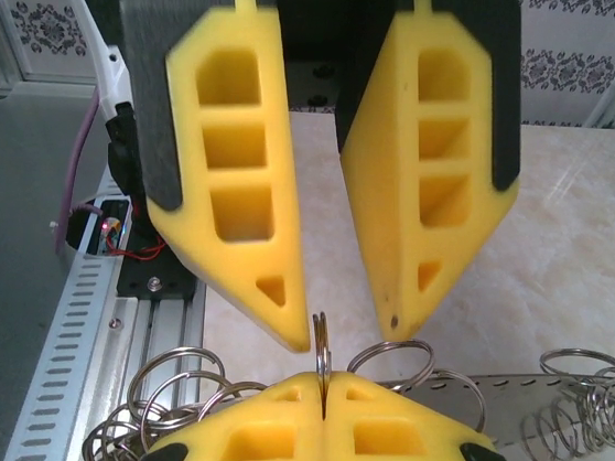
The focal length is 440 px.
- closest between pixel (453, 59) and pixel (106, 56): pixel (453, 59)
- camera range gap pixel (64, 2) over pixel (171, 173) (centimetres): 51.5
- more distant: pixel (30, 263) or pixel (456, 179): pixel (30, 263)
- measured depth of pixel (98, 214) (centimetres): 47.8
